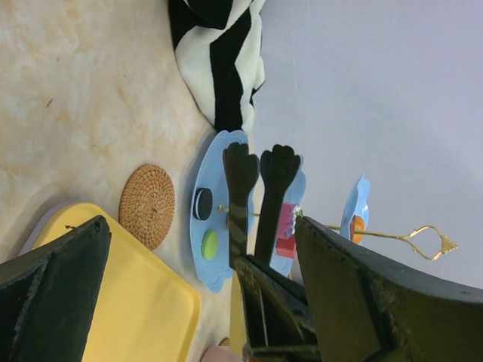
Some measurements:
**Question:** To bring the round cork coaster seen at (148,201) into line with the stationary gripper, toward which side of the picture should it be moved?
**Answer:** right

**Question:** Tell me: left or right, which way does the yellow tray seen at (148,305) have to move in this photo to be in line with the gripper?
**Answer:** right

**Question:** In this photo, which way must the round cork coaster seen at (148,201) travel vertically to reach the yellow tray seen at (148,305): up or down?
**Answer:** down

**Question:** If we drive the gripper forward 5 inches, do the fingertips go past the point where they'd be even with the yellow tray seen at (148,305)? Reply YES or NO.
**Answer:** YES

